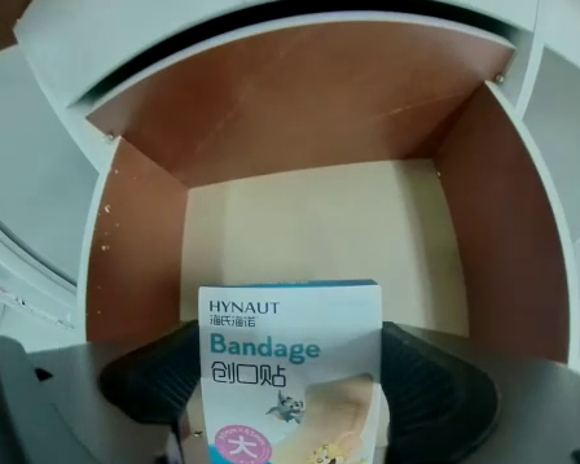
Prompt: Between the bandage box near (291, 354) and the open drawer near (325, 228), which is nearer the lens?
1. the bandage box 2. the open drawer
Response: 1

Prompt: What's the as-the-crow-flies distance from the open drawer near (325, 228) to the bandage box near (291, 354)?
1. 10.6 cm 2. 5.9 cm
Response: 1

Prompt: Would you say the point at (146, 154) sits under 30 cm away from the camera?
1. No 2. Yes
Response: 2

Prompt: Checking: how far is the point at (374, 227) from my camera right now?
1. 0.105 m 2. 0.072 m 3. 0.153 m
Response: 3

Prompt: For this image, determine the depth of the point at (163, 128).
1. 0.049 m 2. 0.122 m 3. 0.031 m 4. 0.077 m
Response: 2

